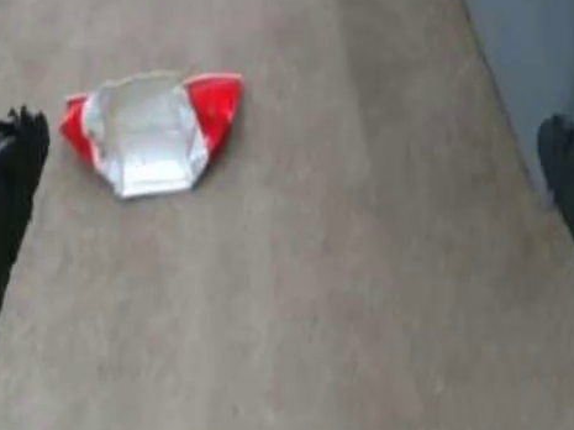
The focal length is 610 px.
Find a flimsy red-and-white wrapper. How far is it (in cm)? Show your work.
Location: (147, 131)
Opposite edges: (72, 144), (230, 124)
Apparent span = √((230 − 72)² + (144 − 124)²) = 159 px
True span ≈ 13.5 cm
Distance from the camera = focal length × true span ÷ apparent span = 610 × 13.5 ÷ 159 = 51.8 cm
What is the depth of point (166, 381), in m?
0.41
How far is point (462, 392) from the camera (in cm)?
37.8
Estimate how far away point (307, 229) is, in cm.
46.3
